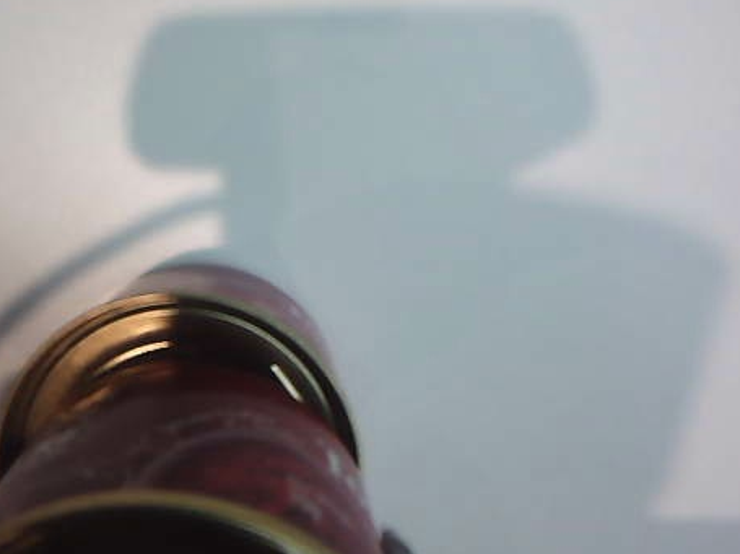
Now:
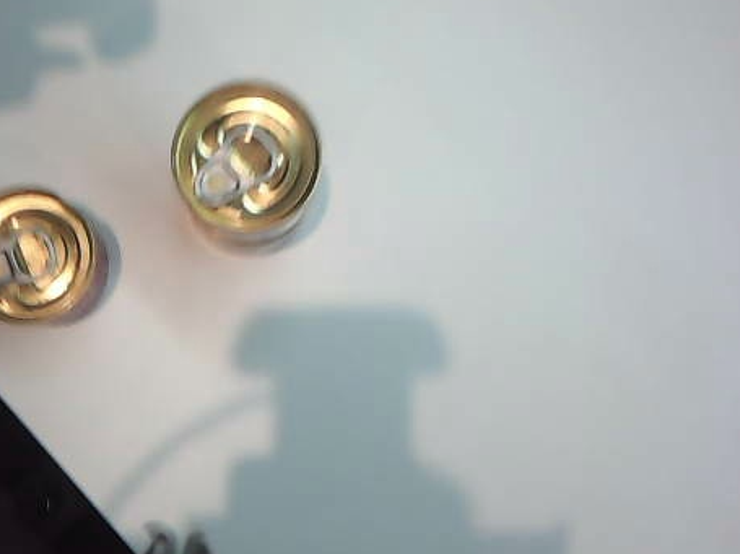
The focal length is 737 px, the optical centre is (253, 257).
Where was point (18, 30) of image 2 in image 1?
out of view
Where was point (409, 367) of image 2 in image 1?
out of view
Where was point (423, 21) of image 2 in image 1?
out of view
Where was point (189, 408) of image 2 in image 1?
out of view
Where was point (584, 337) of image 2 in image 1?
out of view
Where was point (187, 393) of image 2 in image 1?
out of view
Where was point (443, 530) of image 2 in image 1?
out of view
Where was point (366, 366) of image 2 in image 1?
out of view
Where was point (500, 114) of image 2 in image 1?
out of view
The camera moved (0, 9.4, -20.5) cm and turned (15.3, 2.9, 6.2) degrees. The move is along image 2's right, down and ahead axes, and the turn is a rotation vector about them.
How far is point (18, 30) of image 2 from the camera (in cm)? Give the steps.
In image 1: out of view, so can't triangulate
Depth by eye ≈ 34.0 cm
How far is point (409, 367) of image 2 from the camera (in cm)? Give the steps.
In image 1: out of view, so can't triangulate
Depth by eye ≈ 32.9 cm
